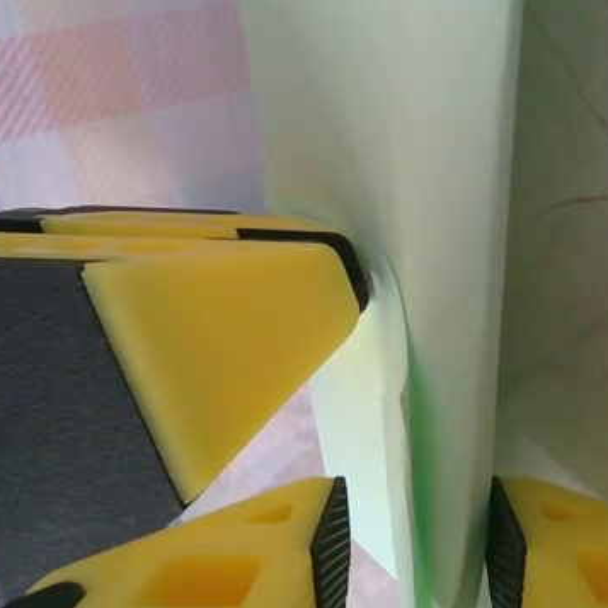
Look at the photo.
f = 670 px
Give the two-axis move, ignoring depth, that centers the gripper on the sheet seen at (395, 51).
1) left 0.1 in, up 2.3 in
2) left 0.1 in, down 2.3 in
1) left 0.1 in, up 2.3 in

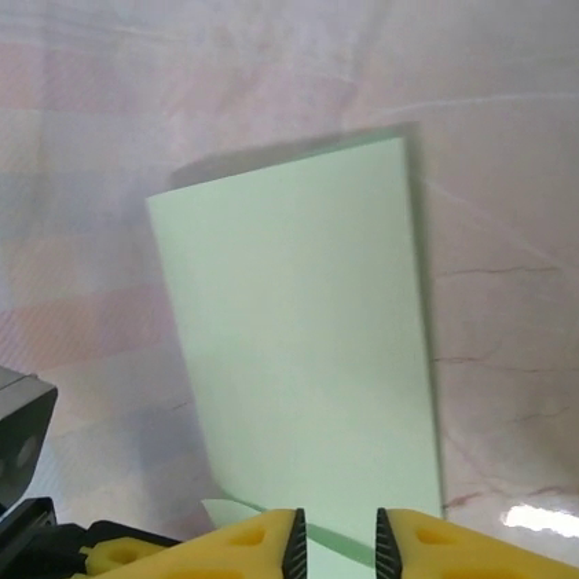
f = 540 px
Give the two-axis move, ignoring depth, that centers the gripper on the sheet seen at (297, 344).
left 0.4 in, up 0.2 in

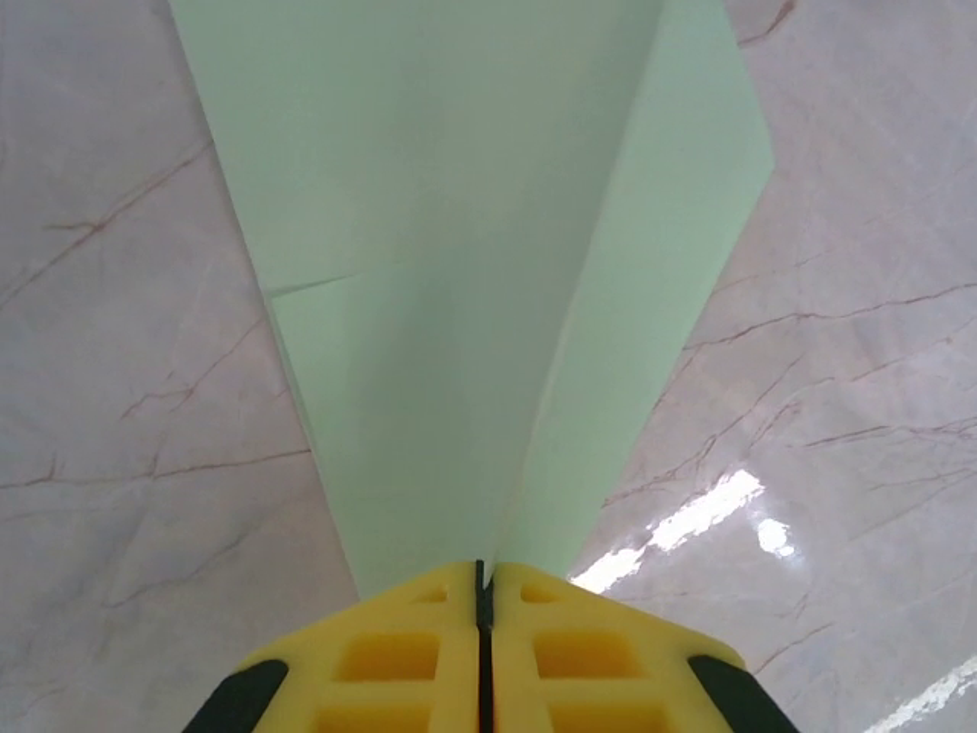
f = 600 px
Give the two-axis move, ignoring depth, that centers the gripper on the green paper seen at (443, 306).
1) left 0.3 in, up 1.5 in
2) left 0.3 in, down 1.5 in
1) left 0.3 in, up 1.5 in

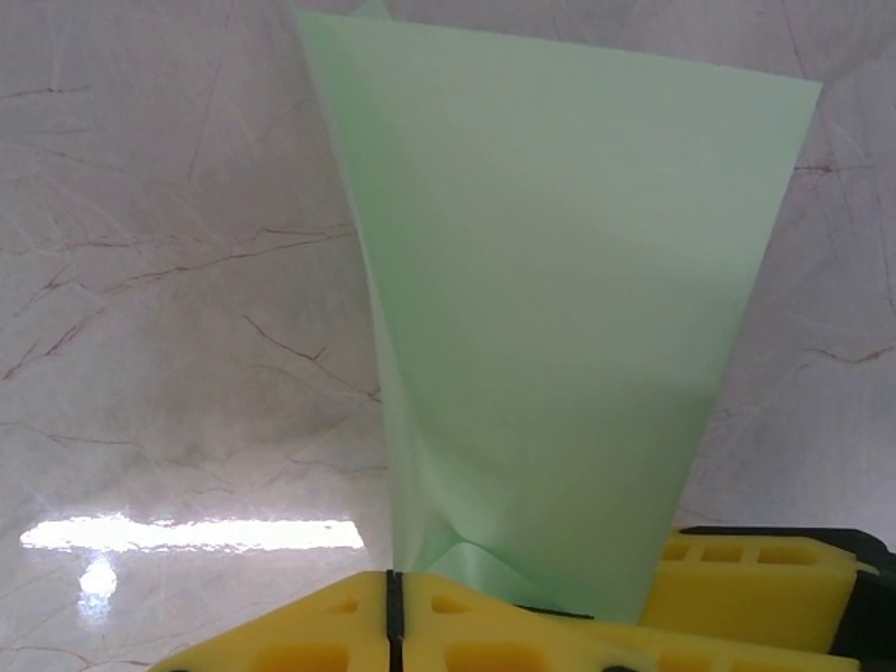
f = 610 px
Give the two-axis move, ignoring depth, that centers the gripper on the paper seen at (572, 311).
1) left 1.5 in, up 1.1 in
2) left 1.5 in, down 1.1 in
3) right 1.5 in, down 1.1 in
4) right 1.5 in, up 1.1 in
4) right 1.5 in, up 1.1 in

